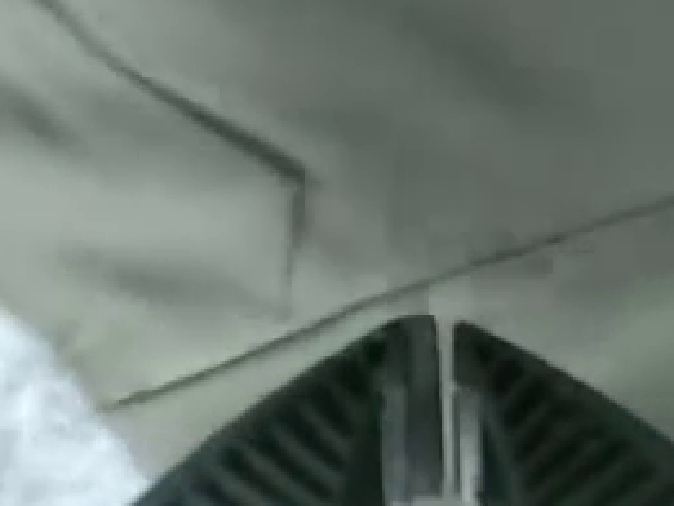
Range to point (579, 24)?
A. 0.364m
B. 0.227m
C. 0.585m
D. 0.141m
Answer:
D. 0.141m
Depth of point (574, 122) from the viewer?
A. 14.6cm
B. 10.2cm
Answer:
A. 14.6cm
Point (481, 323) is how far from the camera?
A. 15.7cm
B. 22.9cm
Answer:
A. 15.7cm
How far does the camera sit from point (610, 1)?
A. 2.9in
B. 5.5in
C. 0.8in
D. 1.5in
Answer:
B. 5.5in
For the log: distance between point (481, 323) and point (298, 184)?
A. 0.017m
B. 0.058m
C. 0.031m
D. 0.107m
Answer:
C. 0.031m
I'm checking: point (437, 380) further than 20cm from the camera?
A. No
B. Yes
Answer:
A. No
